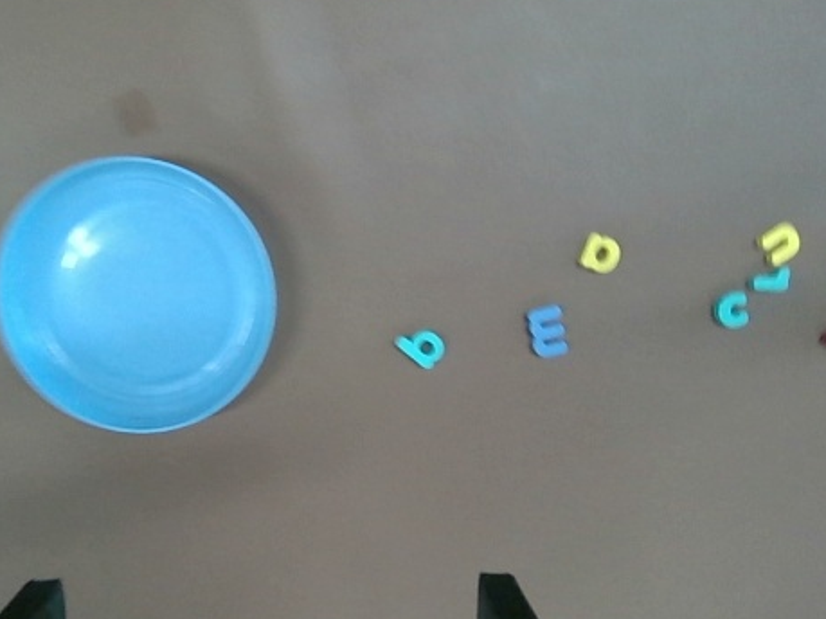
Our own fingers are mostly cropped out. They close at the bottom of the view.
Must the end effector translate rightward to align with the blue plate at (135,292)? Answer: no
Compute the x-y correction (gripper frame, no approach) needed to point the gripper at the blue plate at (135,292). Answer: You'd move 4.9 inches left and 2.2 inches up.
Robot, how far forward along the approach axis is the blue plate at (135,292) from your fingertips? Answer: 13.9 inches ahead.
